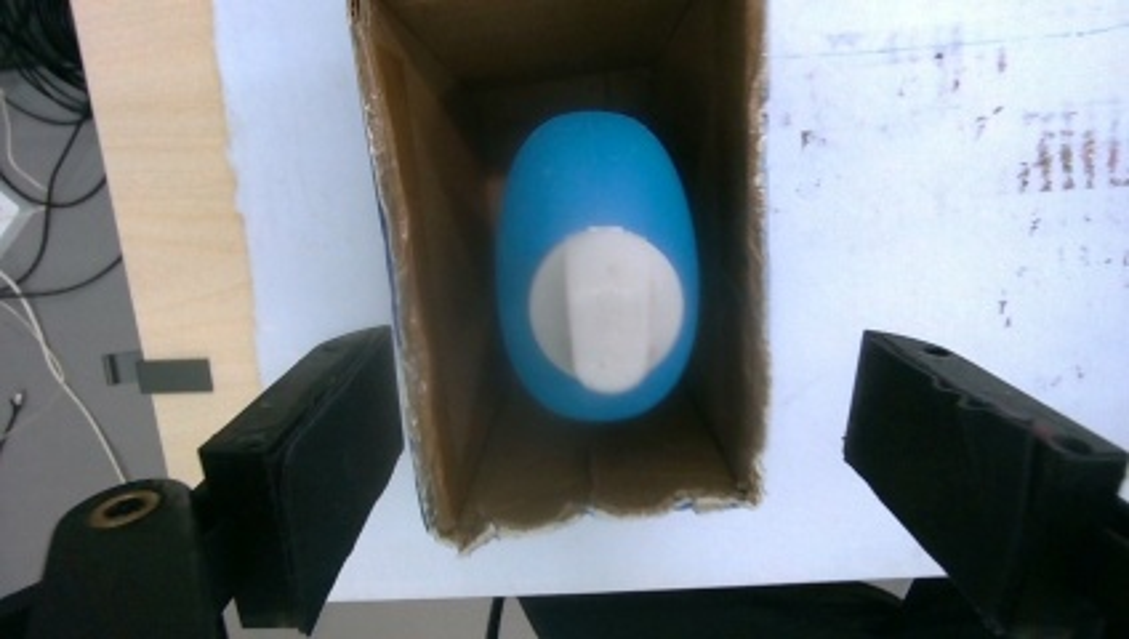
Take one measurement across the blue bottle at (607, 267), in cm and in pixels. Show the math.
True size ≈ 5.1 cm
Opposite edges: (496, 267), (696, 267)
Size in pixels = 696 - 496 = 200 px
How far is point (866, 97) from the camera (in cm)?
29.5
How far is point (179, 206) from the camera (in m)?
0.333
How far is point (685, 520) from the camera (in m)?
0.341
